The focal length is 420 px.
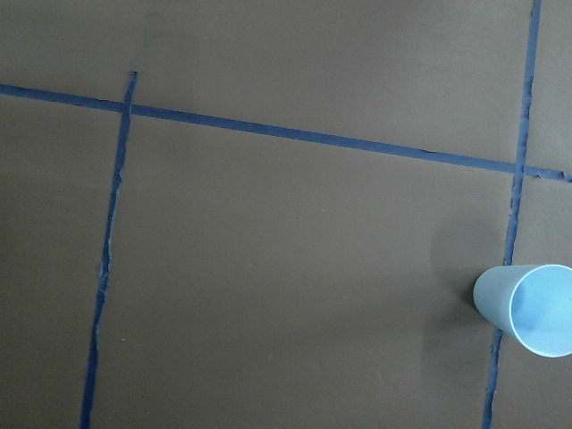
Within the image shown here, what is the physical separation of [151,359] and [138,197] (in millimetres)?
159

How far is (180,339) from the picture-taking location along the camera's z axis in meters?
0.407

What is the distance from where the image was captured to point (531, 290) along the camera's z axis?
0.411 metres

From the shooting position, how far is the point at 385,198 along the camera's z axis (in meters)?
0.418

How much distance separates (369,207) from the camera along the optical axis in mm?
417

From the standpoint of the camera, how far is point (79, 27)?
406mm

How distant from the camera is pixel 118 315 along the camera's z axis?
404 millimetres

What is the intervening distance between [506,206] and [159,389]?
1.285 ft

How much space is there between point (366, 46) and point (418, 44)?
53 millimetres

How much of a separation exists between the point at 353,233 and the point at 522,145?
19.7 cm

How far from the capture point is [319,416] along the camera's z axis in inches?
16.21

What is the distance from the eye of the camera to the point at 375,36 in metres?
0.420

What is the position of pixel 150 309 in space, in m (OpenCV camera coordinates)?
(-0.132, 0.090, 0.406)

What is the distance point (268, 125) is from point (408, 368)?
0.920 feet

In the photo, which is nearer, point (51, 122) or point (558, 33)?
point (51, 122)

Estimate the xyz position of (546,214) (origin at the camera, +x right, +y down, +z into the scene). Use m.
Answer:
(0.267, -0.003, 0.426)

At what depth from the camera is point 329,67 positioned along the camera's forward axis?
1.370 ft

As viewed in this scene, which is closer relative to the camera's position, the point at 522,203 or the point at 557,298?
the point at 557,298

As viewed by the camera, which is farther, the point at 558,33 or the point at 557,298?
the point at 558,33

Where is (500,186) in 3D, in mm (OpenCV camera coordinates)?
(219, -31, 424)

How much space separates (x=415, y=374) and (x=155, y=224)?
298mm
